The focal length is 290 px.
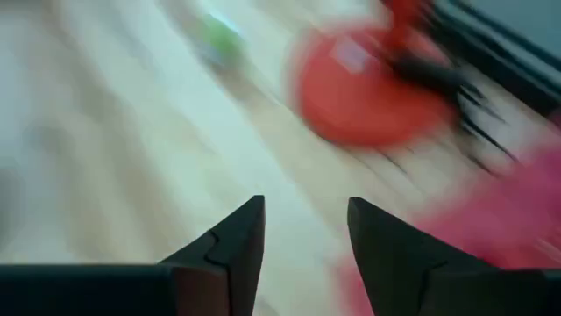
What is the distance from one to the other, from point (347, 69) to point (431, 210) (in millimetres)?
136

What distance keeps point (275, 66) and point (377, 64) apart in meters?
0.101

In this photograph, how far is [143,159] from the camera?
248mm

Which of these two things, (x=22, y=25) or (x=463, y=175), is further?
(x=22, y=25)

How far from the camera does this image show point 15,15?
0.338 metres

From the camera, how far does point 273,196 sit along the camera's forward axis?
0.755ft

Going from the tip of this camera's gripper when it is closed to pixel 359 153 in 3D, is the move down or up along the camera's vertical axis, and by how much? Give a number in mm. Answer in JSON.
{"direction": "up", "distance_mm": 24}

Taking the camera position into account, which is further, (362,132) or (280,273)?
(362,132)

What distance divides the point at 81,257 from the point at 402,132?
0.881 ft

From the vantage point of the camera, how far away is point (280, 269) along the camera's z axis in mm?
205

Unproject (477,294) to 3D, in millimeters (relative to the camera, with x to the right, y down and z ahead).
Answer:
(32, 22, 45)

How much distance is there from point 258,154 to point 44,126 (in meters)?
0.206

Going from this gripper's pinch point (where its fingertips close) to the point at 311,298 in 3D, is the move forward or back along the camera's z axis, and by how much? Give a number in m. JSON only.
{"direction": "forward", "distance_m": 0.087}

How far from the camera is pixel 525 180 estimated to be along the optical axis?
230 mm

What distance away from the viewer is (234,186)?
0.234 meters

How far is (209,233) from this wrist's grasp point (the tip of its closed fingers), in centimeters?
4.6

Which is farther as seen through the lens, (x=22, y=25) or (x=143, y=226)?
(x=22, y=25)

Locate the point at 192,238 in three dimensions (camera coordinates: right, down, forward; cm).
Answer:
(-6.7, 6.0, 21.6)

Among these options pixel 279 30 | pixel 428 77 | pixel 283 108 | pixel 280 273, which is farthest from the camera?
pixel 279 30

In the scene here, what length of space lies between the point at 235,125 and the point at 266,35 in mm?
120

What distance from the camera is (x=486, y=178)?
231 mm

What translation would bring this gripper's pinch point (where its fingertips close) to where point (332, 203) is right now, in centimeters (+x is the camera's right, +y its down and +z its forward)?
(3.1, 1.6, 11.7)

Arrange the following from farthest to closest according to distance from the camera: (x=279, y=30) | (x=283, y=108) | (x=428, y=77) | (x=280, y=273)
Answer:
1. (x=279, y=30)
2. (x=283, y=108)
3. (x=428, y=77)
4. (x=280, y=273)

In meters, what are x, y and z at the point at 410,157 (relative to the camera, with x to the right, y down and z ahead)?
(0.111, -0.002, 0.242)

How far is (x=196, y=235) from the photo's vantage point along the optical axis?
8.55 inches

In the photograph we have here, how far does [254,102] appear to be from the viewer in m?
0.273

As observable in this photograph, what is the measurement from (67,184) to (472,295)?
287 millimetres
